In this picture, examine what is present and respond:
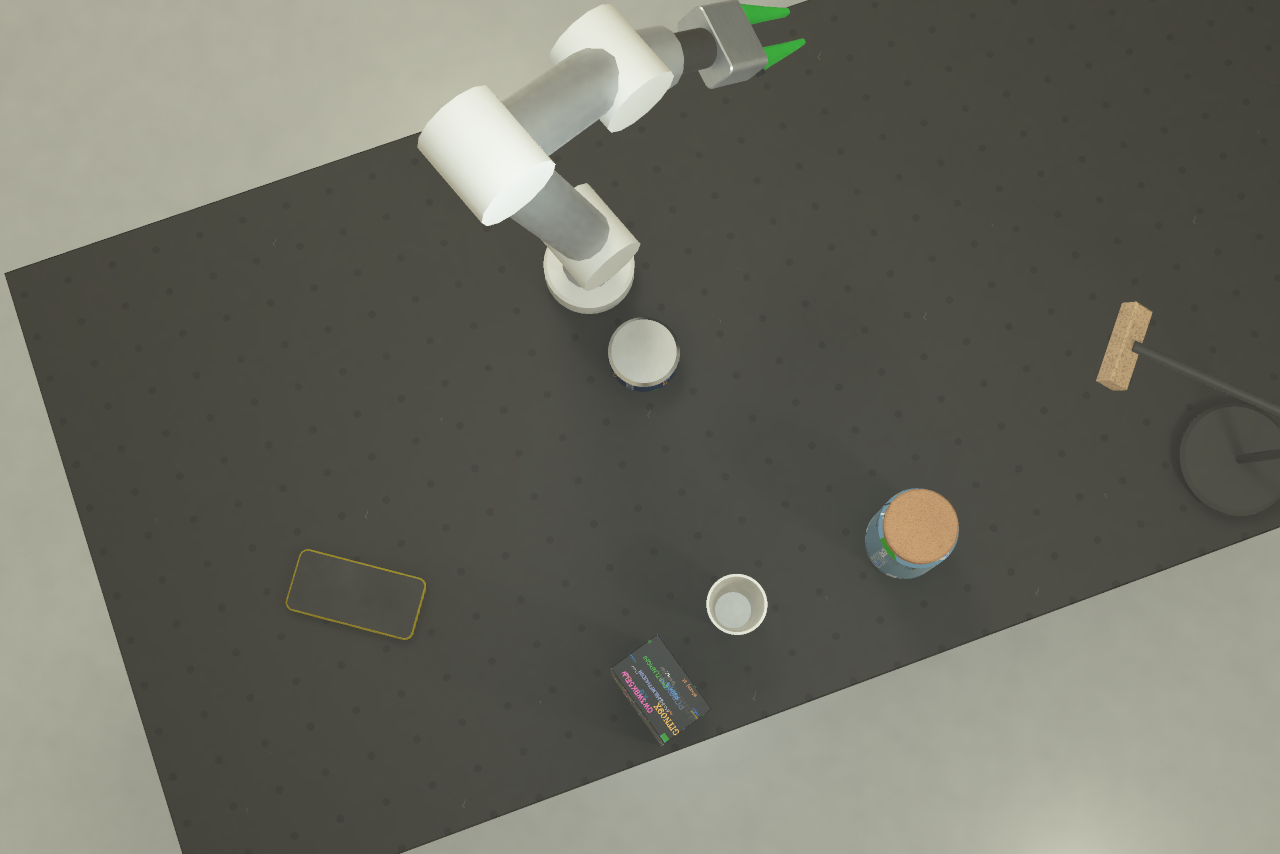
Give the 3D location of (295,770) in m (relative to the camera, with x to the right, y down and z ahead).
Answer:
(-0.394, 0.392, 2.017)

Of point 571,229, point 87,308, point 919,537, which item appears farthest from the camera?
point 87,308

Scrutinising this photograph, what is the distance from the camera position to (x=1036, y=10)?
220.2 cm

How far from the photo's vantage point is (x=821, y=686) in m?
2.040

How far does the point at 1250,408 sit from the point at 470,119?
1072mm

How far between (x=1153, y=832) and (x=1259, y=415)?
95.0 centimetres

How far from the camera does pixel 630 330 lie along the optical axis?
208.3 centimetres

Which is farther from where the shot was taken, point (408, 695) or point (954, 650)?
point (954, 650)

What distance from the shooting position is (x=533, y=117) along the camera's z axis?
1554 millimetres

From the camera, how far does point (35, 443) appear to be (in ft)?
9.450

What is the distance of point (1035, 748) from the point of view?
2.798 meters

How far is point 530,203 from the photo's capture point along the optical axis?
163.4 centimetres

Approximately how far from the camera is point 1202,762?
9.173ft

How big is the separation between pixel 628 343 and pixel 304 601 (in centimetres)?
48.2

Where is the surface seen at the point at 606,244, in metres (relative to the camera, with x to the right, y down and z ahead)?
(-0.037, -0.202, 1.954)

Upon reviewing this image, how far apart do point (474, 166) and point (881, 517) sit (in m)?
0.691

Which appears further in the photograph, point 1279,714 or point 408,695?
point 1279,714
